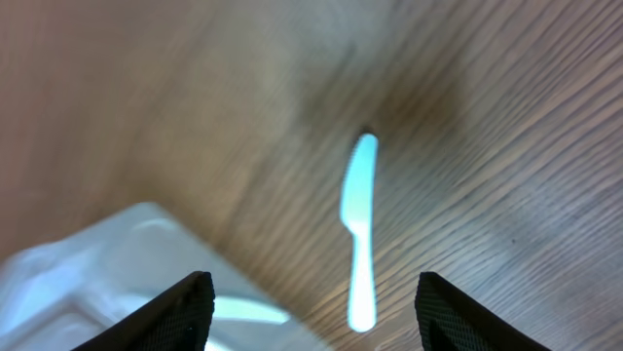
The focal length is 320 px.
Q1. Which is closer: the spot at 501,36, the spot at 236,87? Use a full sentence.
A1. Depth-wise, of the spot at 501,36 and the spot at 236,87, the nearer is the spot at 501,36.

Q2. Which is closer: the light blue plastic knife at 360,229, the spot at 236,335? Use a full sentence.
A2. Depth-wise, of the light blue plastic knife at 360,229 and the spot at 236,335, the nearer is the light blue plastic knife at 360,229.

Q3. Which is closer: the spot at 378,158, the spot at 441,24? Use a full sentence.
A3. Depth-wise, of the spot at 378,158 and the spot at 441,24, the nearer is the spot at 441,24.

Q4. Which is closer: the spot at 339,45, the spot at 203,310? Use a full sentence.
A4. Depth-wise, of the spot at 339,45 and the spot at 203,310, the nearer is the spot at 203,310.

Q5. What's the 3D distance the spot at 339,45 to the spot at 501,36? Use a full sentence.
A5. The estimated distance from the spot at 501,36 to the spot at 339,45 is 0.101 m.

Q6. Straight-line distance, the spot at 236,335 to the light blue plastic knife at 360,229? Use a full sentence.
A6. The estimated distance from the light blue plastic knife at 360,229 to the spot at 236,335 is 0.175 m.

